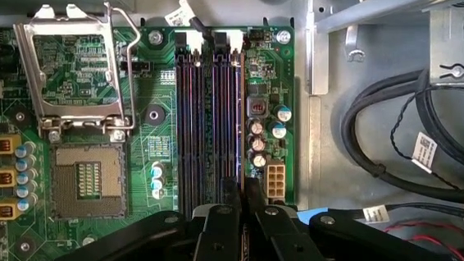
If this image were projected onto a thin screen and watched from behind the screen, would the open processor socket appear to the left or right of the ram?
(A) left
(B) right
B
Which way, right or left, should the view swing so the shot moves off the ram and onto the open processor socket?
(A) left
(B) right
A
